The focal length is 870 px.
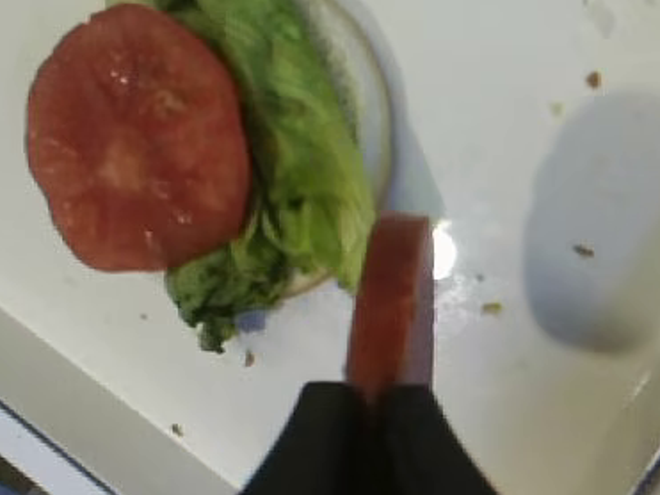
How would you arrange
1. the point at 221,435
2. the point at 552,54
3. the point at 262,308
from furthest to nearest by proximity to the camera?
the point at 221,435
the point at 262,308
the point at 552,54

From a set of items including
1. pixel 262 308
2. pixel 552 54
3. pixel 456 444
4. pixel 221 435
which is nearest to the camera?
pixel 456 444

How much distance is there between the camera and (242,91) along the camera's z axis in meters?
0.213

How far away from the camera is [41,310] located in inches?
11.45

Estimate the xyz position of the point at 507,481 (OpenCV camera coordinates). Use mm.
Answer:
(48, 63, 236)

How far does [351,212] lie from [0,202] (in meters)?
0.137

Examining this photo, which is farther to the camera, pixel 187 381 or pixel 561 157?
pixel 187 381

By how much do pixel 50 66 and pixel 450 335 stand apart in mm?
129

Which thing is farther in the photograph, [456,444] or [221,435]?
[221,435]

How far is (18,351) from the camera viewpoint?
0.286 m

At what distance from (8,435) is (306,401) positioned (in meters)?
0.228

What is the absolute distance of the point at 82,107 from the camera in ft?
0.760

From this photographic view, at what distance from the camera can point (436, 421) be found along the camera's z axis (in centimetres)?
10.5

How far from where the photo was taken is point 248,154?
21.5 cm

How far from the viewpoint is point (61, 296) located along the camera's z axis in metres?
0.286

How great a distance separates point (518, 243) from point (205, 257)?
0.083 metres

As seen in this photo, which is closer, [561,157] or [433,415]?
[433,415]

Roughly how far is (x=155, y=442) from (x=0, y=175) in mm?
100

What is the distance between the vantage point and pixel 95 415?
0.905 feet

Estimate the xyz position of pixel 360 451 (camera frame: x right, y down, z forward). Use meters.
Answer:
(0.004, 0.023, 0.101)

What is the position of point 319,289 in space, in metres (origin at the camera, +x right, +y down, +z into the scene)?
(-0.003, 0.012, 0.249)

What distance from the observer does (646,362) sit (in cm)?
21.6
